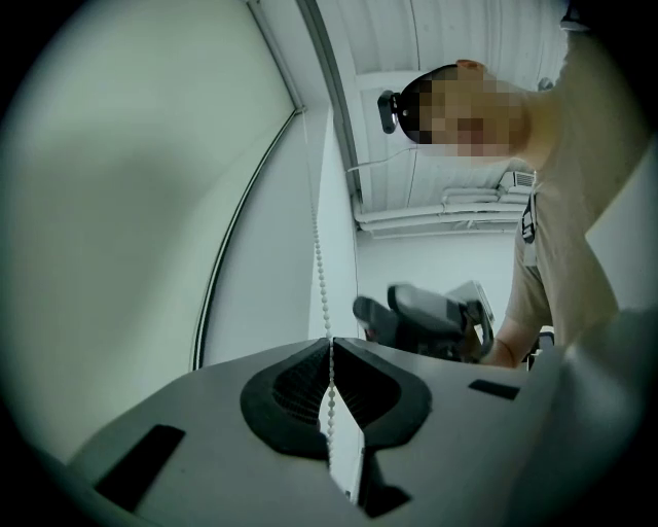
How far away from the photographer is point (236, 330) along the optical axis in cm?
23.6

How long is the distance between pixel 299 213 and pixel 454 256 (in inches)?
83.65

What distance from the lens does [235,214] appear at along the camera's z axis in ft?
1.125

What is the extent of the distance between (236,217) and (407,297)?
0.400m

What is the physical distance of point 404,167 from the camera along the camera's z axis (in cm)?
140.4

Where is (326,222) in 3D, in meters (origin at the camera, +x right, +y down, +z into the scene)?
(-0.007, -0.101, 0.382)

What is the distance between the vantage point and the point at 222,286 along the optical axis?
0.937 ft

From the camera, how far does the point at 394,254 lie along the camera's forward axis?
185.0 cm

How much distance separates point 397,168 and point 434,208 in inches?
22.91

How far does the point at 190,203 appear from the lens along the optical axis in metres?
0.220

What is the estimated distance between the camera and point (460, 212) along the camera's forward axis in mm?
1459

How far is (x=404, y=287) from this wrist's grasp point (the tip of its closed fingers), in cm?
6.1

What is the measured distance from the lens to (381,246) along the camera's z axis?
6.349ft

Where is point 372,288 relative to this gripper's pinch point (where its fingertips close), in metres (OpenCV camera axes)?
(0.492, 0.243, 1.620)

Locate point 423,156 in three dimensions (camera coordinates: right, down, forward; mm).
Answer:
(956, -1080, 1259)

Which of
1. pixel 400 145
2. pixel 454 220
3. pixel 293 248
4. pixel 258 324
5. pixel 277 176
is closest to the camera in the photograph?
pixel 258 324

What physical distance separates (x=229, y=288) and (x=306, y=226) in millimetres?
197

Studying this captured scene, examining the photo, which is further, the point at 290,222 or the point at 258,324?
the point at 290,222

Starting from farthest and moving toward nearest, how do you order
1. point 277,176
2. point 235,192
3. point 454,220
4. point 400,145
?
point 454,220, point 400,145, point 277,176, point 235,192

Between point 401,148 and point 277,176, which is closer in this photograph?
point 277,176

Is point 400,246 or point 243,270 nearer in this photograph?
point 243,270

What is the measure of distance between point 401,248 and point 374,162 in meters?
1.079

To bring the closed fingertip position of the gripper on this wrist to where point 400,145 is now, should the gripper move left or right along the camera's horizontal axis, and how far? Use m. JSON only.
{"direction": "right", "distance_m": 0.673}

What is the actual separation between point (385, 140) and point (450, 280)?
1673 millimetres

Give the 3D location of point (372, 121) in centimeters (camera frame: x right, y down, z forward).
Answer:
(37.5, -121.2, 103.7)

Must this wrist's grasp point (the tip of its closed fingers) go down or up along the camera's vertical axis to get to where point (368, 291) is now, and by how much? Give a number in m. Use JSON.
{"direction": "down", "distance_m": 0.277}

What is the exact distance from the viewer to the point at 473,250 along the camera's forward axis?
1608mm
